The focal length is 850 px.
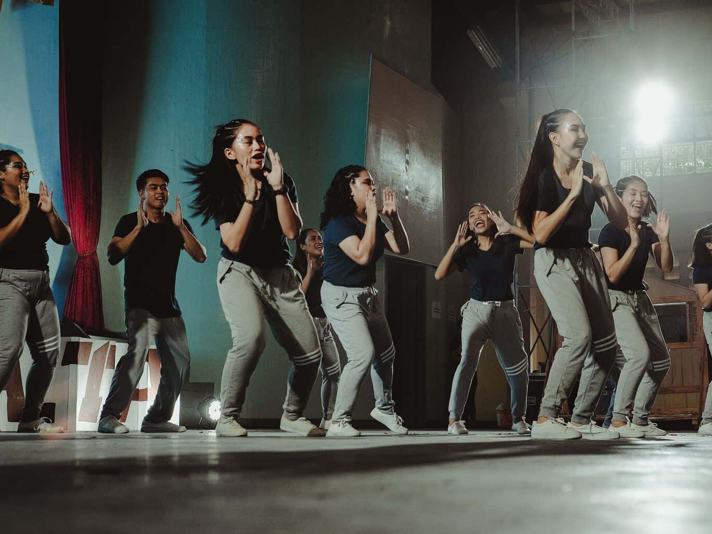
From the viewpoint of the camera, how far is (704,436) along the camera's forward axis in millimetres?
5907

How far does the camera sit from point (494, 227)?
6241mm

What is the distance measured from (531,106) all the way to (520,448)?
11.5 m

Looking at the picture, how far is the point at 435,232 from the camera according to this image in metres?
11.3

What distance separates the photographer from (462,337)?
5.81 metres

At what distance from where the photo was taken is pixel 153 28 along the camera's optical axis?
923cm

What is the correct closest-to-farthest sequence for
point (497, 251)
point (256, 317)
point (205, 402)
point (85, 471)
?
point (85, 471), point (256, 317), point (497, 251), point (205, 402)

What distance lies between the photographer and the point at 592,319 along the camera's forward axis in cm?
433

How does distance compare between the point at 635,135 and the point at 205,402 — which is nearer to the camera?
the point at 205,402

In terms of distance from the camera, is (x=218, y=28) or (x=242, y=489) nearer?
(x=242, y=489)

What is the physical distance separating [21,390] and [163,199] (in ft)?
8.33

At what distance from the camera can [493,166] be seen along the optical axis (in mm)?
14289

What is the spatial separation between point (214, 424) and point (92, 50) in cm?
427

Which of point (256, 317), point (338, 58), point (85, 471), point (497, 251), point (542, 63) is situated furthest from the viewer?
point (542, 63)

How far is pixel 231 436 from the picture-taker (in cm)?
430

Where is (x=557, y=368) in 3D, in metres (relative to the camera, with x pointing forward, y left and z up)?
(4.25, -1.02, -0.51)

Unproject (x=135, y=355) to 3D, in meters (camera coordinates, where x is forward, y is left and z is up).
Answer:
(5.01, 1.30, -0.52)

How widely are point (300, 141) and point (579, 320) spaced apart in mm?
5509

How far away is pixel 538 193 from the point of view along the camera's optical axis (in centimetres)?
448

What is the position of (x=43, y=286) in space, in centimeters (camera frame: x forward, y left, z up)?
(526, 193, -12)

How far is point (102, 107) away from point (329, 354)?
465 cm

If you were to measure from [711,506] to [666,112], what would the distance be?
50.8 feet

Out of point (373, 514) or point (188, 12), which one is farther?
point (188, 12)
